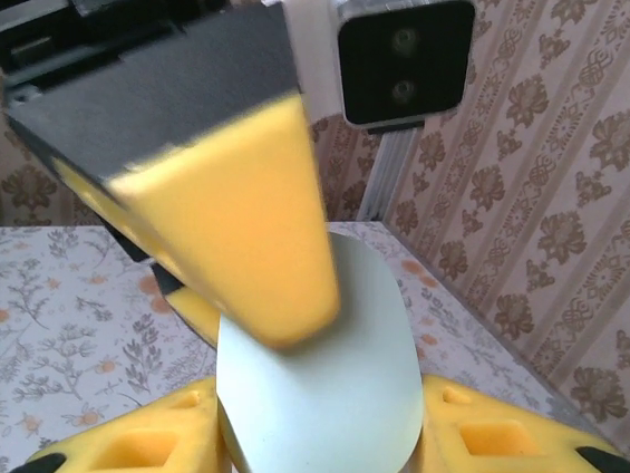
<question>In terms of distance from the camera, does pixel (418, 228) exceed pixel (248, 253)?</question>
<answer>yep</answer>
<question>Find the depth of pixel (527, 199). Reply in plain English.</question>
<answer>Measured from the camera, pixel (527, 199) is 61.2cm away.</answer>
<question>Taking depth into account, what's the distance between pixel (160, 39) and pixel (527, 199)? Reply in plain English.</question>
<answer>The 3D distance between pixel (160, 39) and pixel (527, 199) comes to 62.5cm.</answer>
